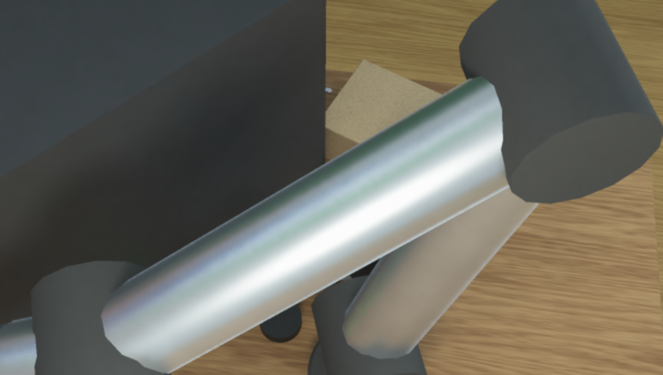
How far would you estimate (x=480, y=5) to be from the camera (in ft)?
7.26

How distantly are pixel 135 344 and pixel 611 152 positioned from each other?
0.34 m

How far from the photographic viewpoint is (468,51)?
0.55 metres

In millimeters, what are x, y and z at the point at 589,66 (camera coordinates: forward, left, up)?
(496, -153, 72)

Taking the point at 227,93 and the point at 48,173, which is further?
the point at 227,93

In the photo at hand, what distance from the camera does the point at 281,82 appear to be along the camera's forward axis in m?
0.88

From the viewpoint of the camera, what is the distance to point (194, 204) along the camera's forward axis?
3.058 ft

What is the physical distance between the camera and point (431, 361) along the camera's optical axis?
97.8 centimetres

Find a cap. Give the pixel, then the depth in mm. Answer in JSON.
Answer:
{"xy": [283, 325], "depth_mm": 983}

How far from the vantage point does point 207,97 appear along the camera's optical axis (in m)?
0.81

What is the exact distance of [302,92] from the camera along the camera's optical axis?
3.042 ft

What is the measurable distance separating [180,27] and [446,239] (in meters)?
0.33

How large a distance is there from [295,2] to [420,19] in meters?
1.43

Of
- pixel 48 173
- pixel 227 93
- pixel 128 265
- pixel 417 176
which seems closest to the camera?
pixel 417 176

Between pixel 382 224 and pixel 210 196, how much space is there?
0.44 meters

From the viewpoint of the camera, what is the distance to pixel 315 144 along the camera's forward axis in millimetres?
1035

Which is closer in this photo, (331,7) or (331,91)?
(331,91)

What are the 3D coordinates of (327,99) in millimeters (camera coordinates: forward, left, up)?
(1176, 5, 124)
